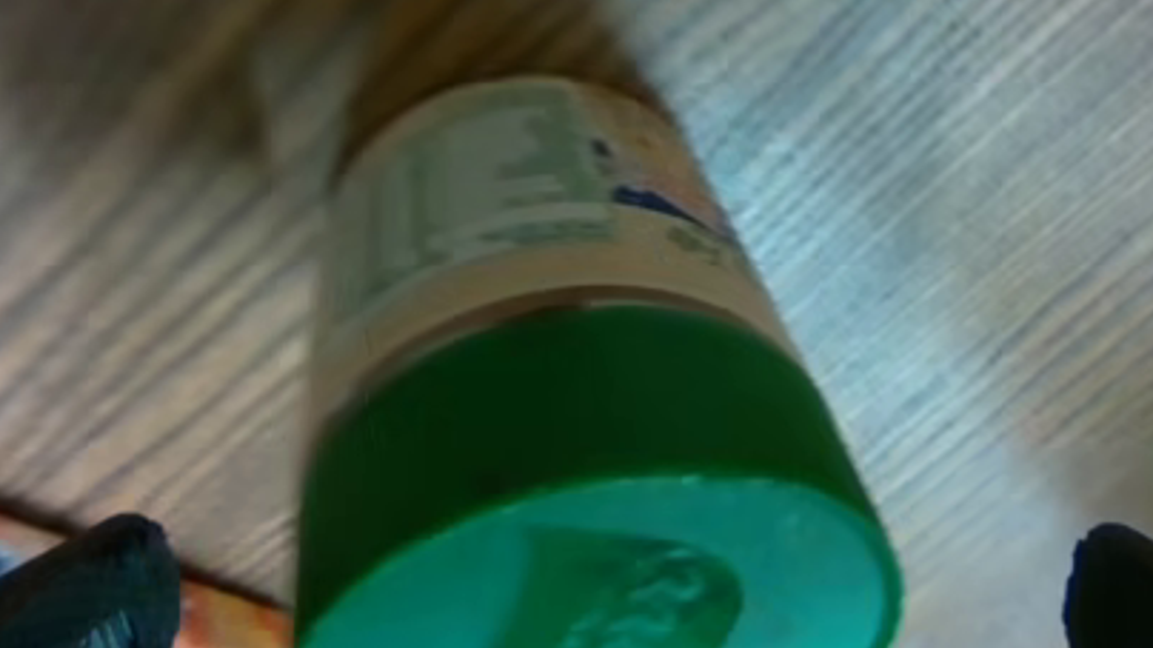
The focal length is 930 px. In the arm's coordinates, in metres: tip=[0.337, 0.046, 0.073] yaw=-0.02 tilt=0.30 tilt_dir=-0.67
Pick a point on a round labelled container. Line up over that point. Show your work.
Round labelled container: at (600, 560)
Where the gripper would land: (627, 567)
Gap right in the picture ≈ -0.003 m
Gap up in the picture ≈ 0.008 m
Picture right, in the arm's axes = (cos(yaw), sin(yaw)) = (cos(-0.02), sin(-0.02)) = (1.000, -0.020)
Picture up, in the arm's axes = (-sin(yaw), cos(yaw)) = (0.020, 1.000)
Move = gap right × picture right + gap up × picture up = -0.003 × (1.000, -0.020) + 0.008 × (0.020, 1.000) = (-0.003, 0.008) m
Goal = tip + move = (0.337, 0.046) + (-0.003, 0.008) = (0.334, 0.054) m
Length of the move = √((-0.003)² + 0.008²) = 0.009 m
Lined up to begin with (within 0.02 m)? 0.009 < 0.02, so yes
